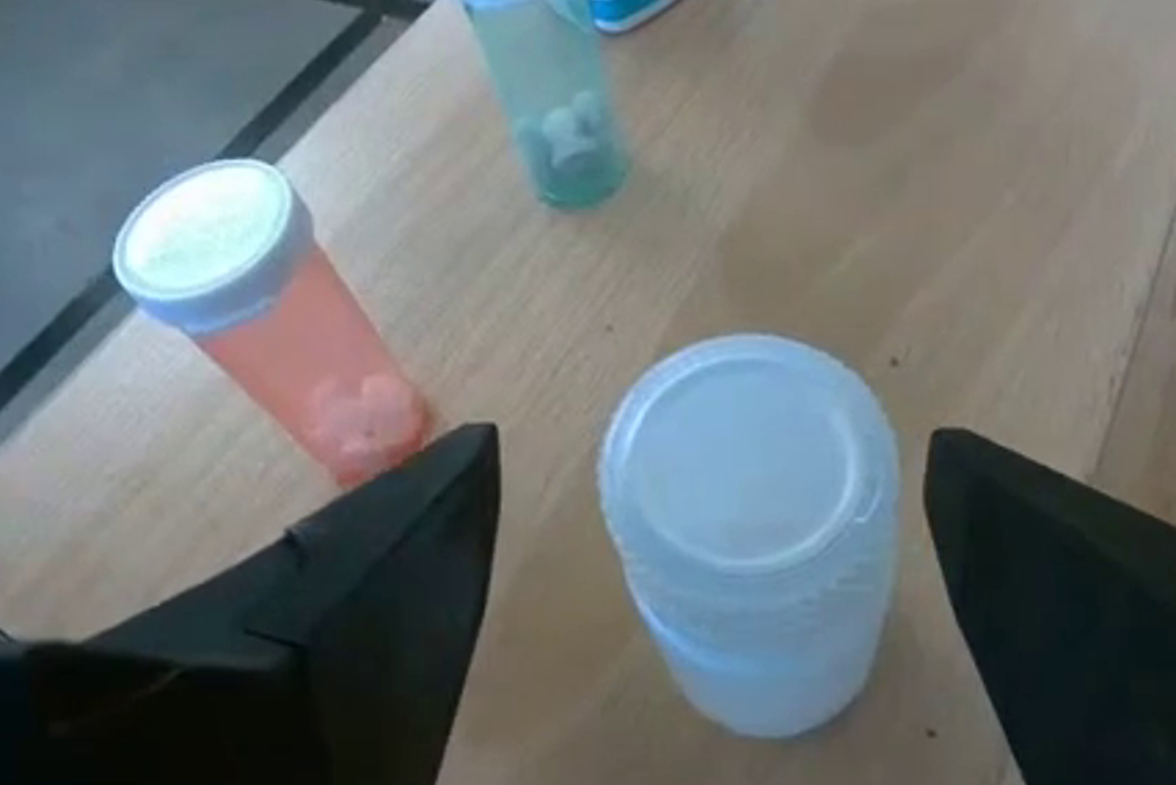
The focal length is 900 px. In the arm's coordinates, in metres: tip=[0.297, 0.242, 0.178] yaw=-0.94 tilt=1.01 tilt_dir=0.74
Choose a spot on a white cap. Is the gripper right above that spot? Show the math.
White cap: pixel (747, 530)
Spot straight below the gripper: (732, 471)
Gap right in the image ≈ 0.002 m
Gap up in the image ≈ -0.014 m
Image right, in the arm's axes = (cos(yaw), sin(yaw)) = (cos(-0.94), sin(-0.94)) = (0.590, -0.808)
Image up, in the arm's axes = (-sin(yaw), cos(yaw)) = (0.808, 0.590)
Move = gap right × image right + gap up × image up = 0.002 × (0.590, -0.808) + (-0.014) × (0.808, 0.590) = (-0.010, -0.010) m
New position = tip + move = (0.297, 0.242) + (-0.010, -0.010) = (0.287, 0.232) m
Distance to move = √((-0.010)² + (-0.010)²) = 0.014 m
Lined up (within 0.02 m)? 0.014 < 0.02, so yes
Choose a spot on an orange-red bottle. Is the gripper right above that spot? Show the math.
Orange-red bottle: pixel (274, 326)
Spot straight below the gripper: (732, 471)
Gap right in the image ≈ -0.065 m
Gap up in the image ≈ 0.025 m
Image right, in the arm's axes = (cos(yaw), sin(yaw)) = (cos(-0.94), sin(-0.94)) = (0.590, -0.808)
Image up, in the arm's axes = (-sin(yaw), cos(yaw)) = (0.808, 0.590)
Move = gap right × image right + gap up × image up = -0.065 × (0.590, -0.808) + 0.025 × (0.808, 0.590) = (-0.018, 0.067) m
New position = tip + move = (0.297, 0.242) + (-0.018, 0.067) = (0.279, 0.309) m
Distance to move = √((-0.018)² + 0.067²) = 0.069 m
Lined up (within 0.02 m)? 0.069 ≥ 0.02, so no
